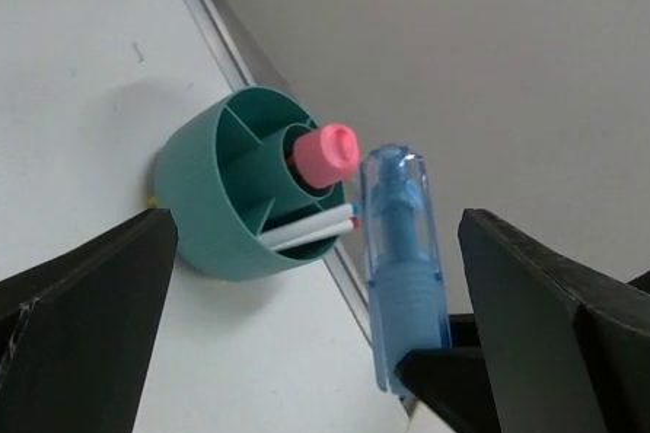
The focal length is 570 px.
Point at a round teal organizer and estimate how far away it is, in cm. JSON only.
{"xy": [214, 212], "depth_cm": 40.3}
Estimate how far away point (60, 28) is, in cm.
44.9
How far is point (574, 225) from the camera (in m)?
0.587
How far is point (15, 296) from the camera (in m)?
0.088
